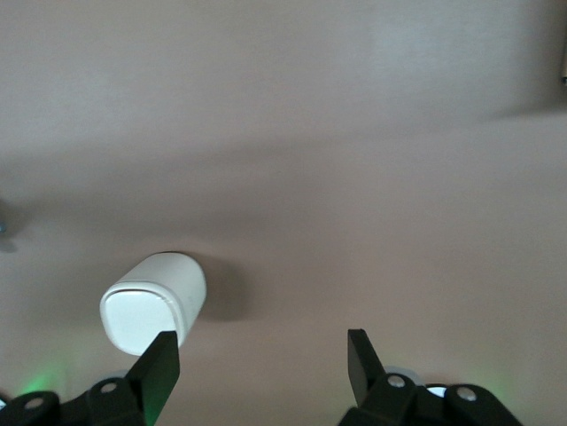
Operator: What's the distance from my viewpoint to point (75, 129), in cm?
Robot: 57.2 cm.
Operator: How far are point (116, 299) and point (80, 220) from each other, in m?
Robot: 0.209 m.
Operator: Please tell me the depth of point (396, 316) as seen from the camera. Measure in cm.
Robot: 62.1 cm.
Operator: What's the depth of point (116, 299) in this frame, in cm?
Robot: 51.1 cm.
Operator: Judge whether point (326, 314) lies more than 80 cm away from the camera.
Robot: No.
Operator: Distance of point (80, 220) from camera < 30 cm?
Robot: No.
